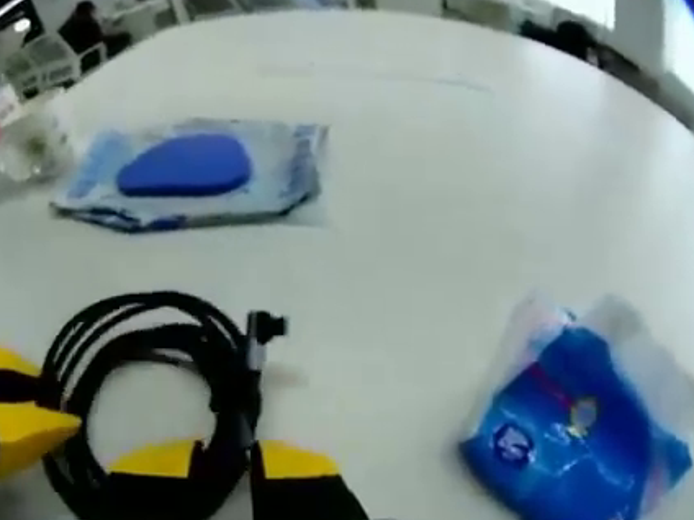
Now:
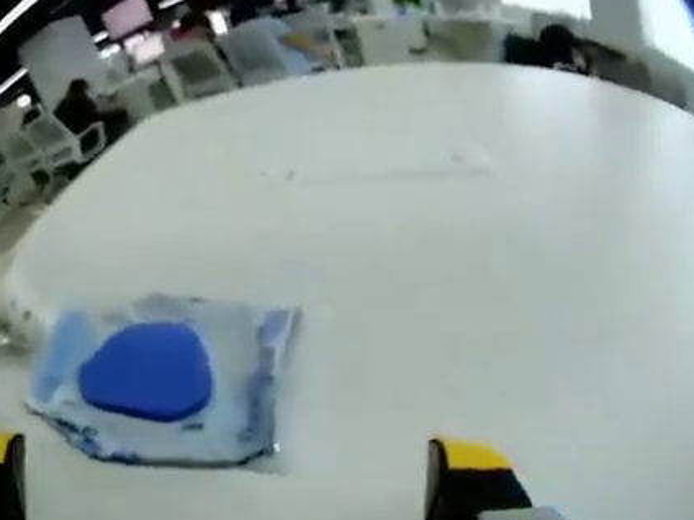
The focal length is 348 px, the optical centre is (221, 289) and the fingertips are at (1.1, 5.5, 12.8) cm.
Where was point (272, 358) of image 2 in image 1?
[309, 146]
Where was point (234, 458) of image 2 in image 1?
[276, 209]
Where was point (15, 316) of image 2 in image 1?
[53, 137]
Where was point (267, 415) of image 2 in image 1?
[308, 172]
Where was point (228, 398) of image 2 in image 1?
[267, 174]
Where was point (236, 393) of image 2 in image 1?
[275, 171]
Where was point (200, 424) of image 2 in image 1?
[240, 191]
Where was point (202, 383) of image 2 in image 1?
[242, 166]
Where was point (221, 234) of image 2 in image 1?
[250, 93]
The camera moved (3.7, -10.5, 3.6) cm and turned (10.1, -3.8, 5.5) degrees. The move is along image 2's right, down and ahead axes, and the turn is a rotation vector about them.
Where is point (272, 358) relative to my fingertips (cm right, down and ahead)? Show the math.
In image 1: (309, 146)
Lens distortion: too large to triangulate
Depth: about 19.2 cm
Right of the camera = (x - centre x) * depth / focal length = (272 - 221) * 19.2 / 348 = 2.8 cm
Down from the camera = (y - centre y) * depth / focal length = (358 - 289) * 19.2 / 348 = 3.8 cm
From the fingertips = (right, down, depth) - fingertips = (2.8, 3.8, 19.2) - (1.1, 5.5, 12.8) = (1.7, -1.7, 6.4) cm
Would closing now pinch that exact spot? no
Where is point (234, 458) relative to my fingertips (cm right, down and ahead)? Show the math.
In image 1: (276, 209)
Lens distortion: too large to triangulate
Depth: about 16.8 cm
Right of the camera: about 0.7 cm
Down from the camera: about 9.0 cm
From the fingertips = (right, down, depth) - fingertips = (0.7, 9.0, 16.8) - (1.1, 5.5, 12.8) = (-0.4, 3.5, 4.0) cm
Would closing now pinch that exact spot? no
